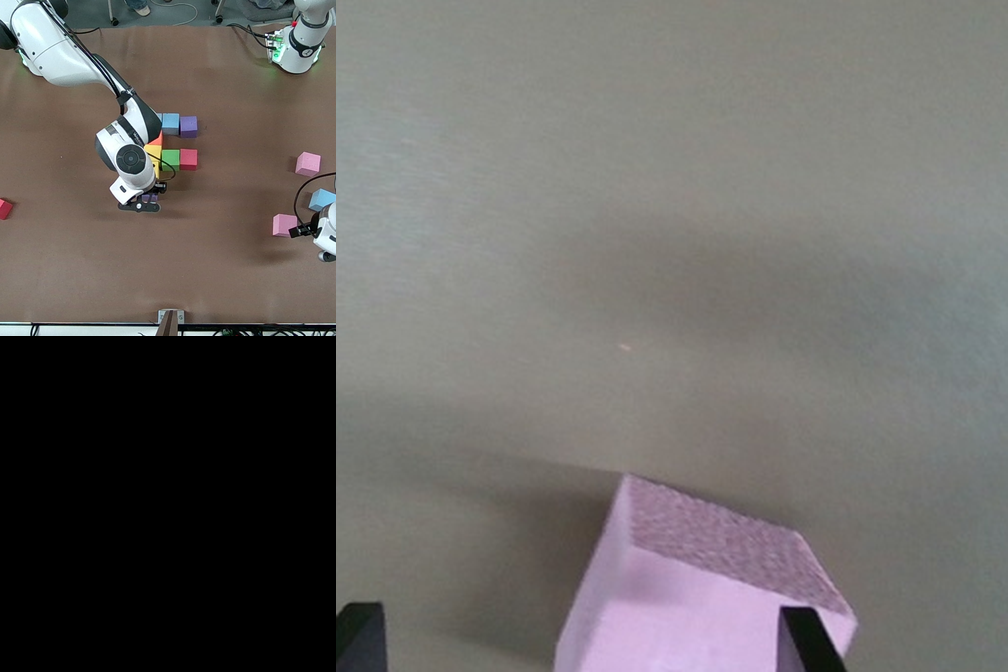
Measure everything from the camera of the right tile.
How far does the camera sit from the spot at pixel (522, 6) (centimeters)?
Approximately 22 cm.
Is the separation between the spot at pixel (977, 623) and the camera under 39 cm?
Yes.
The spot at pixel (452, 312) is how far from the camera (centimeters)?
Approximately 23 cm.
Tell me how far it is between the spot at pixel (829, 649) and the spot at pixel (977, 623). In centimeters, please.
Approximately 15 cm.
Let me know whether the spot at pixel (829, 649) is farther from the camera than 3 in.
Yes.
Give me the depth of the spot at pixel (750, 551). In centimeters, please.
Approximately 21 cm.
